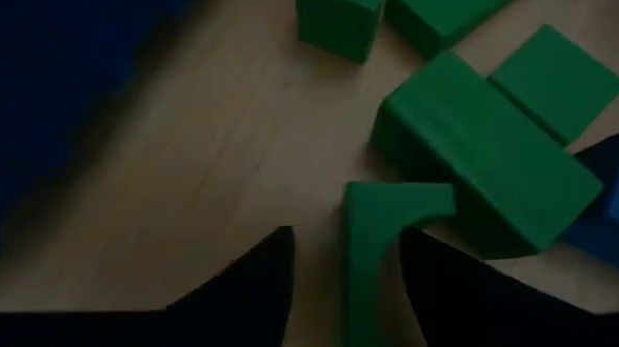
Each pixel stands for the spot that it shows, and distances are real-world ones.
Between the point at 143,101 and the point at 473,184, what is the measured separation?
11.8 cm

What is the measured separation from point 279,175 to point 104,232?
0.207 feet

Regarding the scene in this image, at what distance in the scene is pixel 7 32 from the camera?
0.077 meters

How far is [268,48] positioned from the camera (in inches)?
5.29

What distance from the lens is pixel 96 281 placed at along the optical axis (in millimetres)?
114

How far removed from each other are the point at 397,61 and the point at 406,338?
0.098 meters

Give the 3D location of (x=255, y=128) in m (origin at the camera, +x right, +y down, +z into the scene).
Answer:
(-0.020, -0.016, 0.126)

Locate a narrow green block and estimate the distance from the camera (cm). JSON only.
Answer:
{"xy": [373, 258], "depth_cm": 8.6}

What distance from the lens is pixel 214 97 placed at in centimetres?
13.0

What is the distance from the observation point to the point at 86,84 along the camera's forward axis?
0.101 m

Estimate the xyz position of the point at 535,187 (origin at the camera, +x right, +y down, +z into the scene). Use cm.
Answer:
(6.0, 0.4, 8.8)

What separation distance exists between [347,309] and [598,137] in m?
0.112

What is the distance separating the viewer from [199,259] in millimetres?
114

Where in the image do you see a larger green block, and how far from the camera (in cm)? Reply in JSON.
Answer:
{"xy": [486, 169], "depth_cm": 9.0}

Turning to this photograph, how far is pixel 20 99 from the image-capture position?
8.6 centimetres

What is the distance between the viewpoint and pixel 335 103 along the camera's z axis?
127 mm

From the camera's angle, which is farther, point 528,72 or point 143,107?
point 143,107

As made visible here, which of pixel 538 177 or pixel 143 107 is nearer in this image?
pixel 538 177
